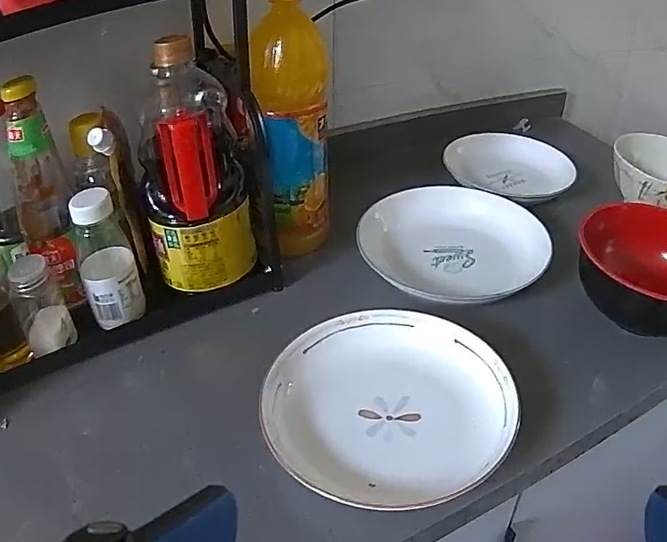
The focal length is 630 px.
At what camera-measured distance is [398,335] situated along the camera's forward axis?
1.793 ft

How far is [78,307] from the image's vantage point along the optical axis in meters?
0.59

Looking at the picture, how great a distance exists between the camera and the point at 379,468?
0.46 m

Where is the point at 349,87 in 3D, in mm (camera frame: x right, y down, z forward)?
(16, -242, 803)

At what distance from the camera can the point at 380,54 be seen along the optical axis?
2.599 feet

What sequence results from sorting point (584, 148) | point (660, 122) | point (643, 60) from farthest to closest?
point (660, 122)
point (643, 60)
point (584, 148)

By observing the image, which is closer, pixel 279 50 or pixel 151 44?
pixel 279 50

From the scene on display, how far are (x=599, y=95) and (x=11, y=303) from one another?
0.98 meters

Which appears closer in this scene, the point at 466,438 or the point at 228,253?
the point at 466,438

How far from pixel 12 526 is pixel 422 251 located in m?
0.49

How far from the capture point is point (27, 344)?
54.6cm

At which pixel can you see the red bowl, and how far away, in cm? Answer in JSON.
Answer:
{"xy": [657, 268], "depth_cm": 60.7}

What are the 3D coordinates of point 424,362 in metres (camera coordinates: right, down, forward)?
(0.079, 0.079, 0.533)

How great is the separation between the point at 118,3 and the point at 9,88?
0.405ft

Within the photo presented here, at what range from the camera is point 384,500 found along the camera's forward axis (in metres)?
0.41

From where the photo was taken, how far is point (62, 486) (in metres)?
0.46

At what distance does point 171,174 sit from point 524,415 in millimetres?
374

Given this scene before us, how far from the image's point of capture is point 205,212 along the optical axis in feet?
1.82
